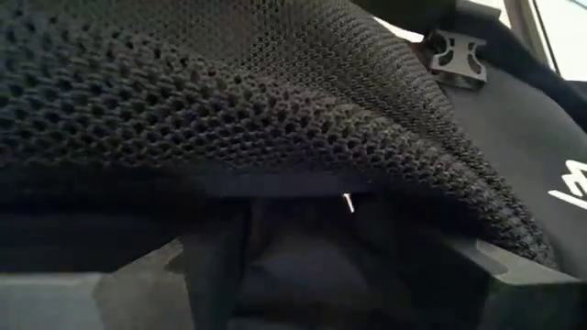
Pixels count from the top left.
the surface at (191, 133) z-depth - 0.060m
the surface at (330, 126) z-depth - 0.065m
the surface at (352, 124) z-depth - 0.066m
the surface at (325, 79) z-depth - 0.087m
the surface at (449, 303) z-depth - 0.070m
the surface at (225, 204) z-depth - 0.084m
